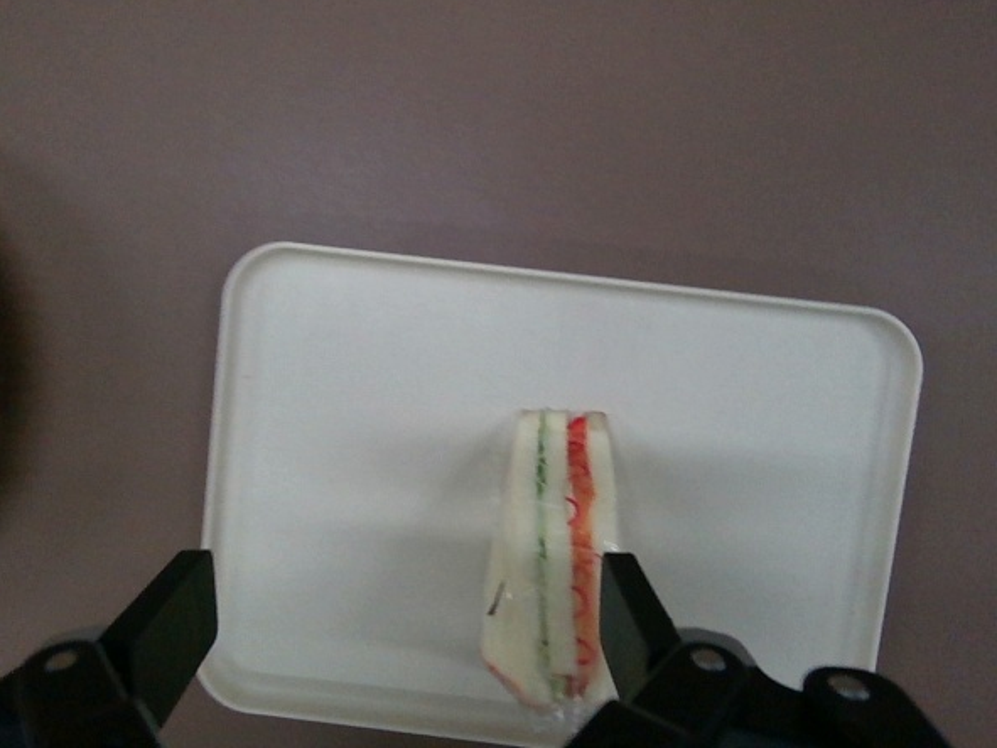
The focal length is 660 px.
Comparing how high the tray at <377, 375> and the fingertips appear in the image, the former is higher.
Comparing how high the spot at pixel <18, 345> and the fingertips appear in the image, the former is higher.
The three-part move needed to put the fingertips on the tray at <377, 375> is 3.4cm left, 0.5cm up and 20.7cm forward.
